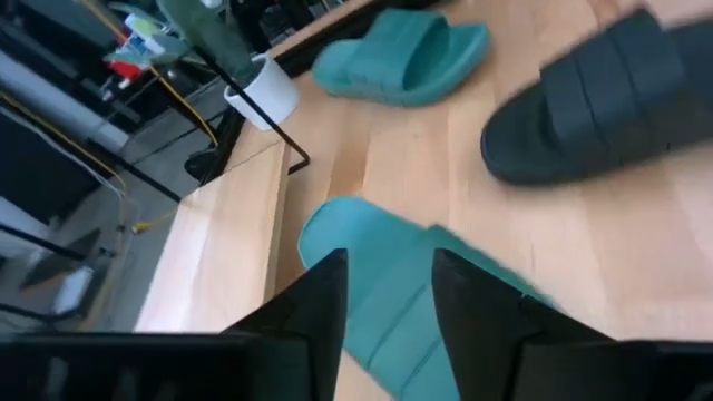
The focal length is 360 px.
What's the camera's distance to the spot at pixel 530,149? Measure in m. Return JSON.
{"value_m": 0.259}

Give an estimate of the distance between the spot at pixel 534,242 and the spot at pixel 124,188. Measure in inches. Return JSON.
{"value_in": 161.1}

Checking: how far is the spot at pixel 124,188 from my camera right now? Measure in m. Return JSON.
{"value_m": 3.529}

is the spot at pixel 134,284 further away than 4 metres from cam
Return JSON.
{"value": false}

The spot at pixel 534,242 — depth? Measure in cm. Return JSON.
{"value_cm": 25.1}

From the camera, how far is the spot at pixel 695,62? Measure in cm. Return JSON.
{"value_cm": 21.8}

